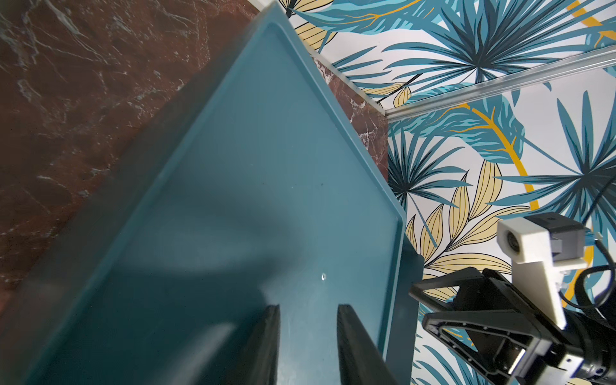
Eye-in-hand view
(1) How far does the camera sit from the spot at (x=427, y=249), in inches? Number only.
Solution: 28.9
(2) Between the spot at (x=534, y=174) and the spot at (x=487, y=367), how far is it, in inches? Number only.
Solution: 23.6
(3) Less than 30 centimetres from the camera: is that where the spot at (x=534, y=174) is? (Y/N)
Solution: N
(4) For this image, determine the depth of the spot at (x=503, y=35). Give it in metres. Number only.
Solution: 0.478
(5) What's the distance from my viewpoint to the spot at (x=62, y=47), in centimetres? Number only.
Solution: 20.2
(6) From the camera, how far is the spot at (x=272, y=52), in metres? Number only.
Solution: 0.105
